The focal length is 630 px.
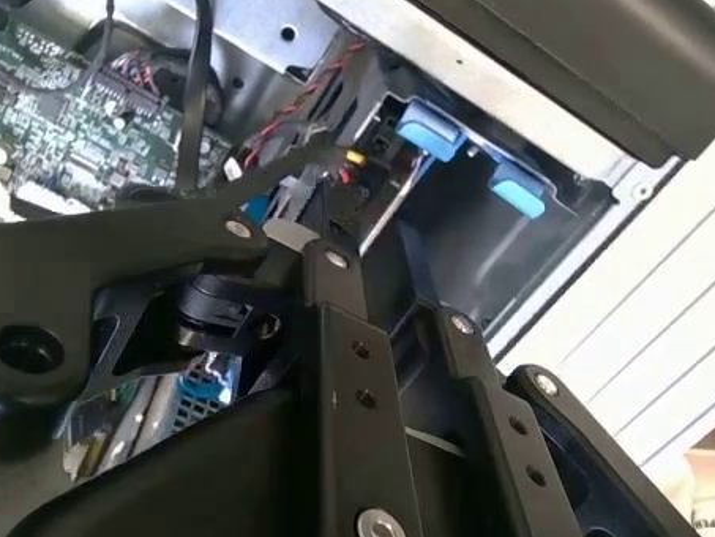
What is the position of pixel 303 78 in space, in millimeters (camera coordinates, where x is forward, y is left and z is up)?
(218, 19, 67)

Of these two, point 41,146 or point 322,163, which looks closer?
point 322,163

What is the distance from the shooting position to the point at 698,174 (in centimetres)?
35.0

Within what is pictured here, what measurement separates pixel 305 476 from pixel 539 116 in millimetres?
115

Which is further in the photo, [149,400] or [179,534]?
[149,400]

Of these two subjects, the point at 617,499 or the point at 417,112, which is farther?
the point at 417,112

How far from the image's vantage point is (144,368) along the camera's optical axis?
98mm

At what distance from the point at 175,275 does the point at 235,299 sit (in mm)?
11

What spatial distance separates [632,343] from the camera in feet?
1.34

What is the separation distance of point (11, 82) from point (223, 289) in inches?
9.90

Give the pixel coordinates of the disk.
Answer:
[288,218]

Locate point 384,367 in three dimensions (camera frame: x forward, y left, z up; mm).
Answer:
(93, -4, -15)

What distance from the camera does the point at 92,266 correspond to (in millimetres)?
84

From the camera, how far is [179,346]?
10.2 centimetres

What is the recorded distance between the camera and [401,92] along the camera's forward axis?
6.54 inches

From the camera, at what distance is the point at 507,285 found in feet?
0.68

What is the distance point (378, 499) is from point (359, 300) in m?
0.05

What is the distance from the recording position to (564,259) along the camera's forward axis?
0.589 feet
